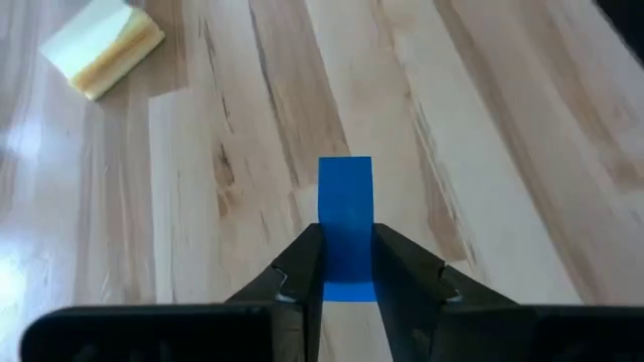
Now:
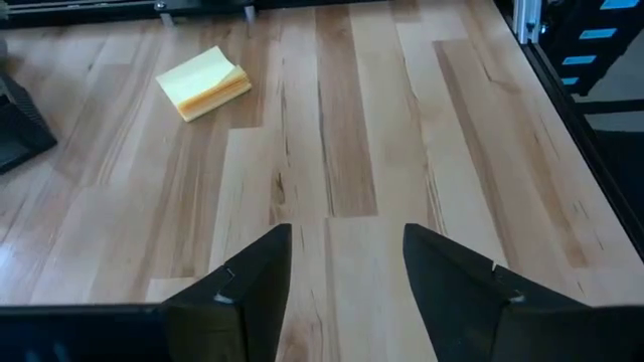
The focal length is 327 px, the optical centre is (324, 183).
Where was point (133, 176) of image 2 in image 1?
[41, 187]
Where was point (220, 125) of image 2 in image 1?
[136, 95]
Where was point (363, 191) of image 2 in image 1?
[332, 145]
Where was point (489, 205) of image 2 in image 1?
[499, 130]
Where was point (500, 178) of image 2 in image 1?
[509, 90]
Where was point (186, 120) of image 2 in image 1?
[91, 98]
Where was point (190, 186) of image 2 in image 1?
[114, 185]
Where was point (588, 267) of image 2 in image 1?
[643, 189]
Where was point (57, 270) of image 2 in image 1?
out of view
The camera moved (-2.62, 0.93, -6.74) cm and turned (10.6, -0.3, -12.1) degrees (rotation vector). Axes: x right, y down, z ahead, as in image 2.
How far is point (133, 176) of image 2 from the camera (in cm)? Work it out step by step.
Same point in image 1: (41, 187)
Lens distortion: small
With the camera's turn undone = (41, 187) rotated by (-10.6, 0.3, 12.1) degrees = (42, 188)
Shift in x = 42 − 133 = -91 px
Pixels from centre = 42 − 324 = -282 px
Depth = (focal length × move right − pixels from centre × move ahead) ÷ shift = (327 × (-2.62) − (-282) × (-6.74)) ÷ (-91) = (-856.74 − 1900.68) ÷ (-91) = -2757.42 ÷ (-91) = 30.3 cm
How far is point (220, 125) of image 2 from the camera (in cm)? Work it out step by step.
Same point in image 1: (136, 95)
Lens distortion: small
With the camera's turn undone = (136, 95) rotated by (-10.6, 0.3, 12.1) degrees = (161, 122)
Shift in x = 161 − 220 = -59 px
Pixels from centre = 161 − 324 = -163 px
Depth = (focal length × move right − pixels from centre × move ahead) ÷ shift = (327 × (-2.62) − (-163) × (-6.74)) ÷ (-59) = (-856.74 − 1098.62) ÷ (-59) = -1955.36 ÷ (-59) = 33.1 cm
